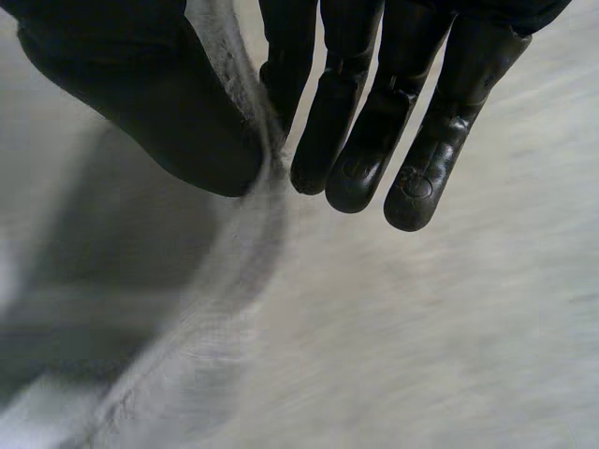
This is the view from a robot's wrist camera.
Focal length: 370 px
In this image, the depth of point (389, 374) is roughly 57.5 centimetres.
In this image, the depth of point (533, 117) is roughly 66.9 centimetres.
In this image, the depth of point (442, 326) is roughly 59.5 centimetres.
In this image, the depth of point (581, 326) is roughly 61.6 centimetres.
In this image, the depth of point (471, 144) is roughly 65.2 centimetres.
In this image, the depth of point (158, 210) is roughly 58.1 centimetres.
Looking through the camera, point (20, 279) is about 54.4 centimetres away.
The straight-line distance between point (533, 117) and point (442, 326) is 41.9 centimetres.
